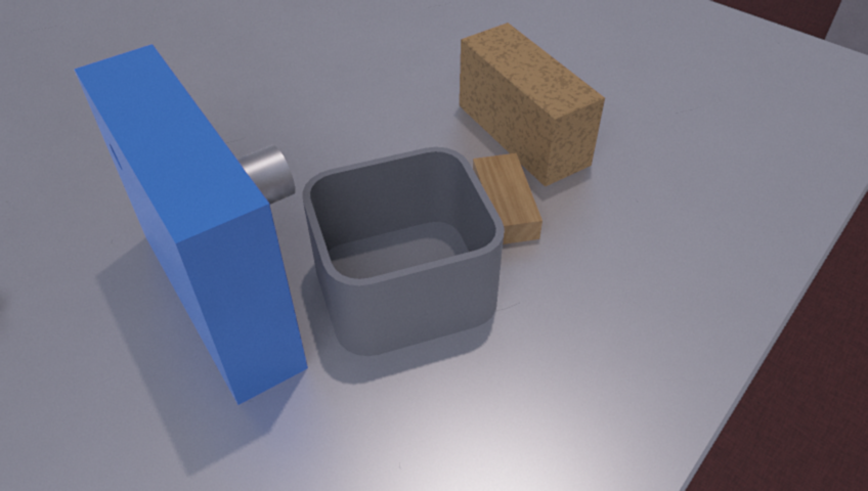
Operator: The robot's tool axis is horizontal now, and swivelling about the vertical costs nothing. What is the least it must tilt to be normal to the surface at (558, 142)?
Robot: About 0 degrees
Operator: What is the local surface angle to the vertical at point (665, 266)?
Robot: About 90 degrees
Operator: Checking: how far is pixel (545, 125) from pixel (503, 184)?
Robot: About 5 centimetres
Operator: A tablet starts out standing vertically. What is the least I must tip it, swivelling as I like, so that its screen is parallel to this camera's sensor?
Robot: About 48 degrees
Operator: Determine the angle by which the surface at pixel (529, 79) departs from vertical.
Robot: About 90 degrees
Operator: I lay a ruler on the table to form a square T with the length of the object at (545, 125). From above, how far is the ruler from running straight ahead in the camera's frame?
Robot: About 58 degrees
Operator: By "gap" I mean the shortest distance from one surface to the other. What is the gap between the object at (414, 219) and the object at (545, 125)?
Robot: About 7 centimetres
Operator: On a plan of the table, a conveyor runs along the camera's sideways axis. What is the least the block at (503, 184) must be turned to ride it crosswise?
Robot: About 10 degrees
